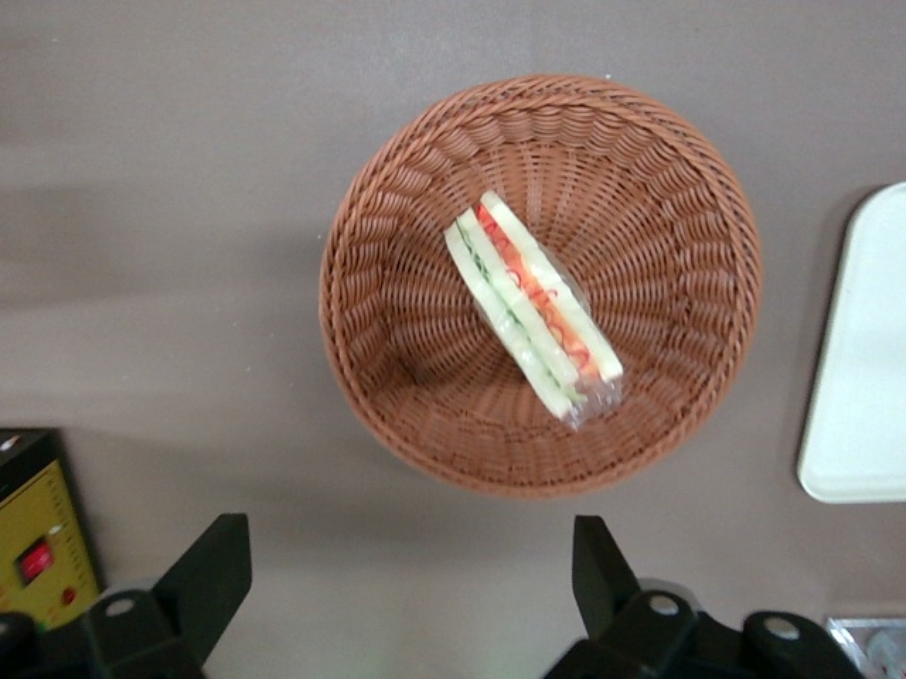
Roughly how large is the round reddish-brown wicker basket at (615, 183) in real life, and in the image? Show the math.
True size ~ 28.7 cm
Edge pixels: (320, 286), (759, 286)
Size in pixels = 759 - 320 = 439 px
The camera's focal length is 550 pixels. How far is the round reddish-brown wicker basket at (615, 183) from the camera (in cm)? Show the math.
Depth = focal length * true size / size in pixels = 550 * 28.7 / 439 = 36.0 cm
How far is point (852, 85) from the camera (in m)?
0.37
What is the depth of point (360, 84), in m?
0.37
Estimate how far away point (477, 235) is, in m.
0.36
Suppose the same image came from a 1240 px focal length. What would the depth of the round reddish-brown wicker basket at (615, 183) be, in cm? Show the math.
Depth = focal length * true size / size in pixels = 1240 * 28.7 / 439 = 81.1 cm
